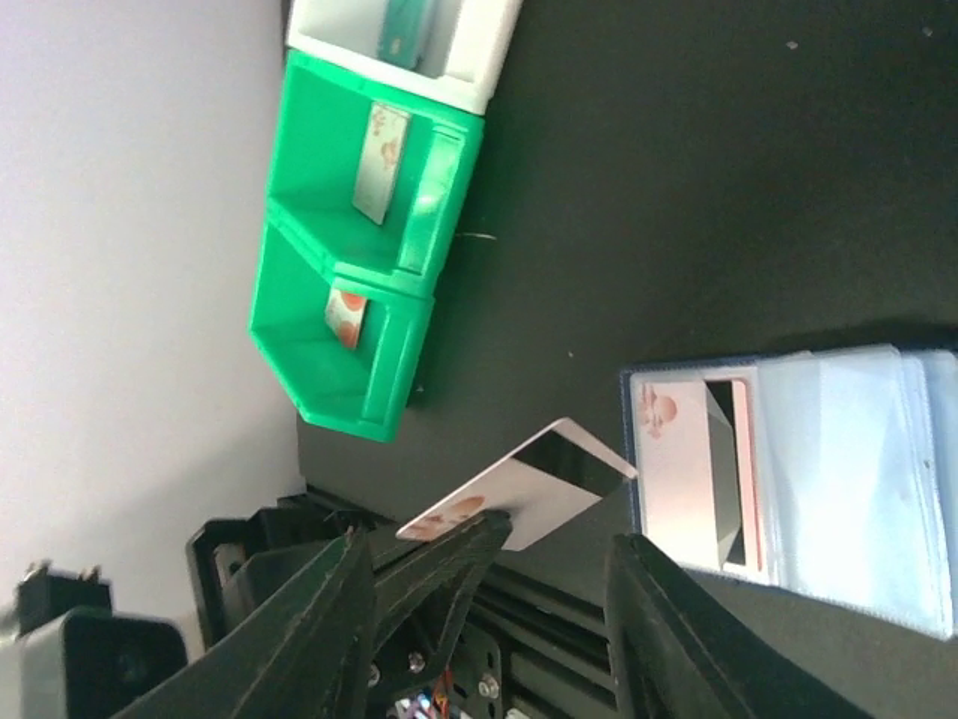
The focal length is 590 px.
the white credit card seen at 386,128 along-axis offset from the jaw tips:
427 millimeters
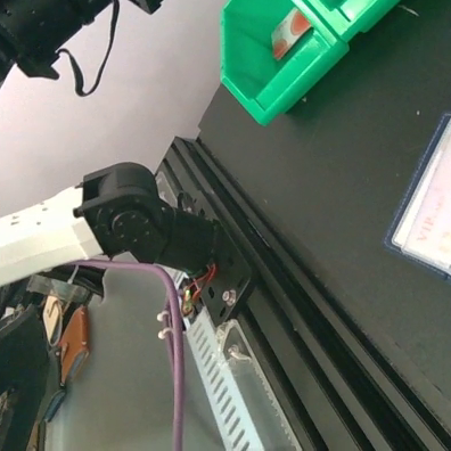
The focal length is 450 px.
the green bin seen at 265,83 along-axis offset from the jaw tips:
427 millimeters
